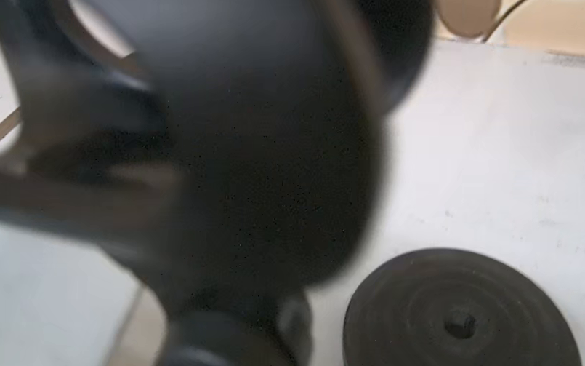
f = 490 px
Pixel (x=551, y=62) vs pixel (x=487, y=349), which is nearer the lens? Reply in plain English.
It's pixel (x=487, y=349).
Find the depth of pixel (x=565, y=109). Reply in plain English.
Maybe 40.9 cm.
What depth does the camera see pixel (x=438, y=198) at? Reply in plain English.
I'd say 34.6 cm.
How far is pixel (x=438, y=198) to pixel (x=551, y=62)? Reply in plain English.
I get 21.5 cm.
